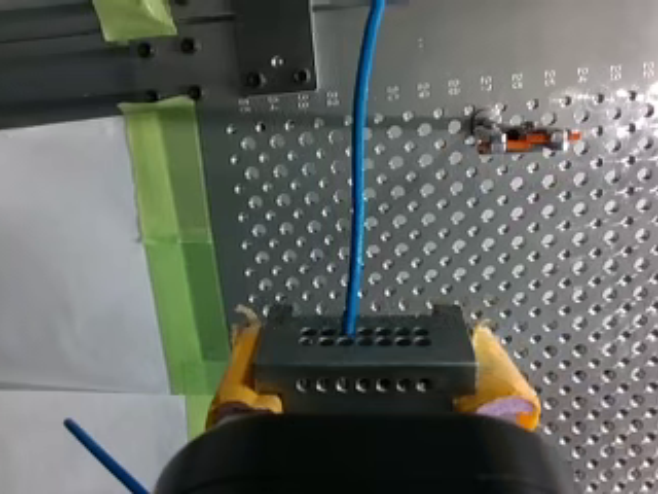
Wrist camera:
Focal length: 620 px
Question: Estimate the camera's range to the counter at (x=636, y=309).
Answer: 41.9 cm

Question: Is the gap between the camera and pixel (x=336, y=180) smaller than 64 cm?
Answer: Yes

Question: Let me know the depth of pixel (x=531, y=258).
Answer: 42.3 cm

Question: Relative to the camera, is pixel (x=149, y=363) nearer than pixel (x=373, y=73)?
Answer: No

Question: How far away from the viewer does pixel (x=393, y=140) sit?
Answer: 41.4 cm

